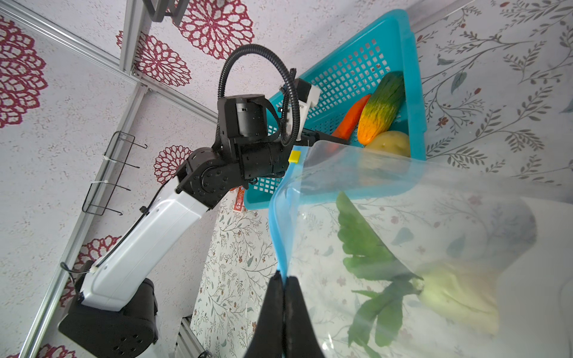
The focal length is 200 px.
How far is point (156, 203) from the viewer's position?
0.910ft

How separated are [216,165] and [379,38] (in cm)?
31.5

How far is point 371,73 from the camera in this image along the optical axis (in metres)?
0.369

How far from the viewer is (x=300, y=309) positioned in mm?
72

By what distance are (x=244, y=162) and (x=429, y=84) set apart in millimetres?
321

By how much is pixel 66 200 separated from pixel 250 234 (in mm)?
538

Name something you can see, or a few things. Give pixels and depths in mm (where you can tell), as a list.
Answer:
- yellow slider (295,157)
- zipper (276,223): 106 mm
- zip-top bag (434,217)
- green leaves (362,248)

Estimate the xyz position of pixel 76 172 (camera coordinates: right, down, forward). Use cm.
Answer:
(-62.1, -0.4, 59.4)

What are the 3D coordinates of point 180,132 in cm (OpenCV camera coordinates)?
(-41.5, -15.3, 79.3)

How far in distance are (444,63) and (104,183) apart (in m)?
0.880

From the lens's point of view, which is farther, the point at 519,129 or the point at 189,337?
the point at 189,337

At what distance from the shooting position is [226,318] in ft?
1.786

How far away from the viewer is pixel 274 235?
102 mm

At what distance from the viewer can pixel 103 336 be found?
0.257 m

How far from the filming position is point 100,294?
10.01 inches

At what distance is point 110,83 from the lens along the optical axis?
0.663 meters

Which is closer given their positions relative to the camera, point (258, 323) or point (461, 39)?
point (258, 323)

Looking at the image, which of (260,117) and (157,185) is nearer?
(260,117)
